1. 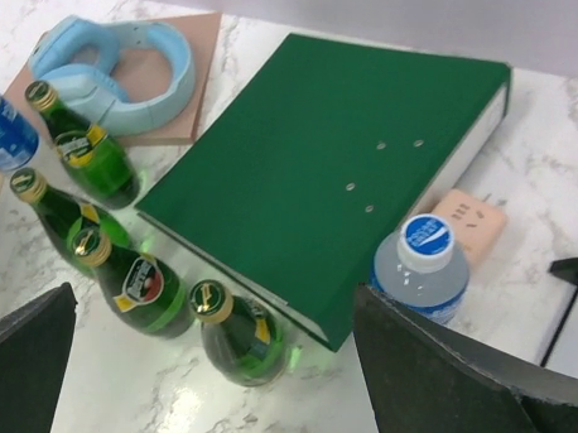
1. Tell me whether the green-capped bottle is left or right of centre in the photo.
Left
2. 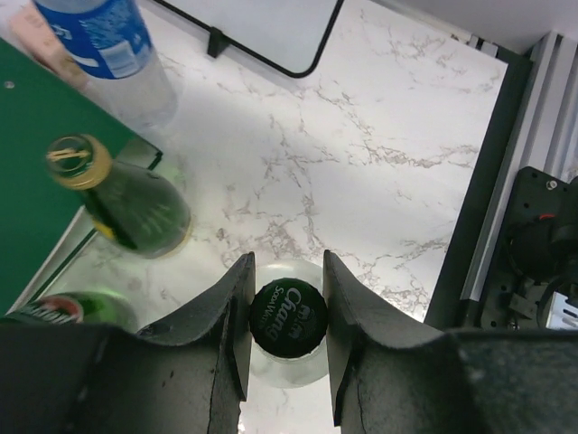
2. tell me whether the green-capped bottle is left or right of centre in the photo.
Left
